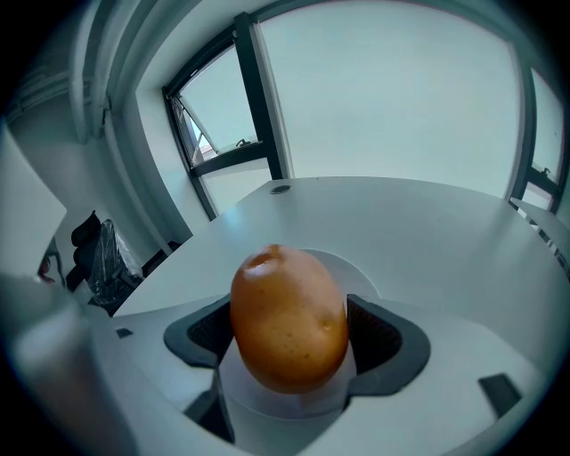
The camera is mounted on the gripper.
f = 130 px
Q: Of the two, the spot at pixel <249, 174> and the orange-brown potato seen at <289, 315>, which one is farther back?
A: the spot at pixel <249, 174>
Q: What is the direct line distance between the spot at pixel <341, 217> and the orange-brown potato seen at <289, 315> (cm)?
A: 19.5 cm
Q: Please tell me the depth of the spot at pixel <175, 207> as seen from the camera. Give it in cm.
A: 101.5 cm
